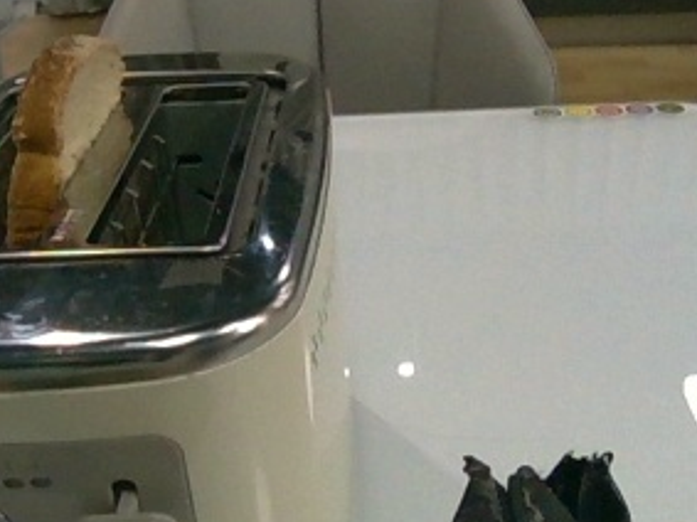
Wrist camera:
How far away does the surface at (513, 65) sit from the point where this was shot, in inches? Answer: 38.3
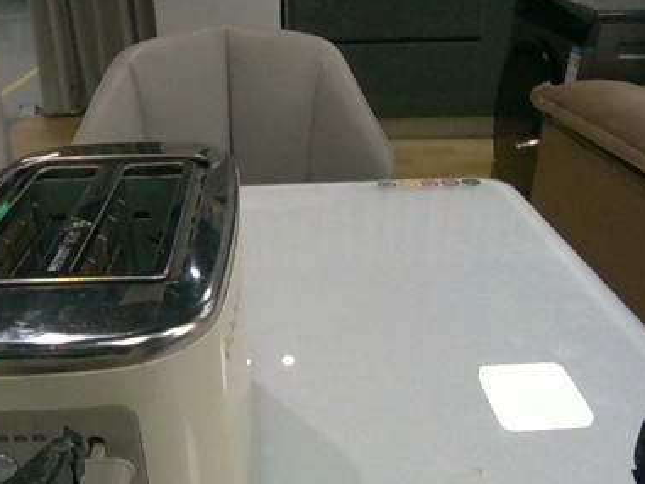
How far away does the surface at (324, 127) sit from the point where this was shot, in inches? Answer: 41.0
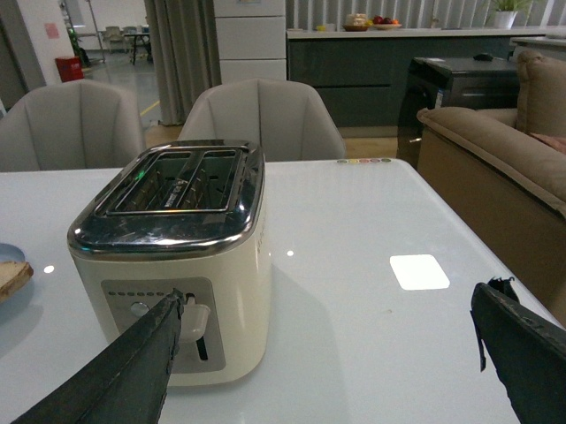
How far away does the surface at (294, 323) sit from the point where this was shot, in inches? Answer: 17.1
